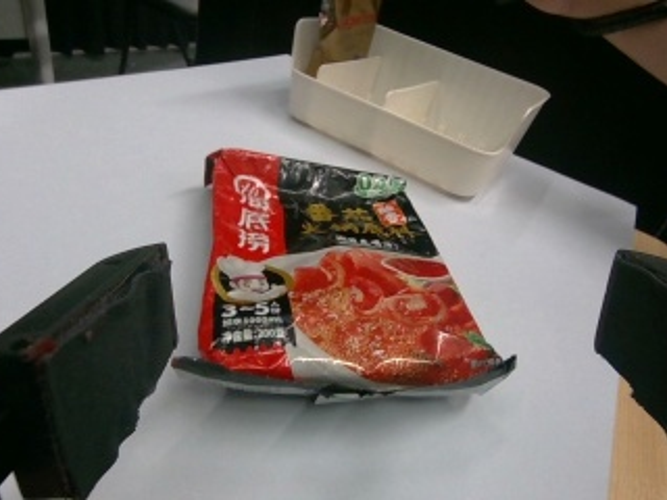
Report the depth value at the tray at <465, 173>.
[A] 39.1 cm
[B] 58.1 cm
=> A
What depth would a depth sensor at the camera report for the point at <615, 157>?
[A] 14.7 cm
[B] 40.0 cm
[C] 65.8 cm
[D] 24.3 cm
=> C
Which is further into the scene, the point at <282, 432> or the point at <155, 65>?
[A] the point at <155, 65>
[B] the point at <282, 432>
=> A
Say how far the point at <174, 26> is from the tray at <465, 173>.
[A] 252.3 cm
[B] 129.7 cm
[C] 490.8 cm
=> A
How much deeper does the point at <174, 26> sit in the image than the point at <565, 390>?
[A] 217.9 cm
[B] 73.2 cm
[C] 151.5 cm
[D] 105.3 cm
=> A
dist the point at <565, 390> to the point at <282, 432>?
[A] 16.3 cm
[B] 10.3 cm
=> A
How far is the point at <282, 357> away from the point at <615, 157>?
[A] 145.2 cm
[B] 67.7 cm
=> B
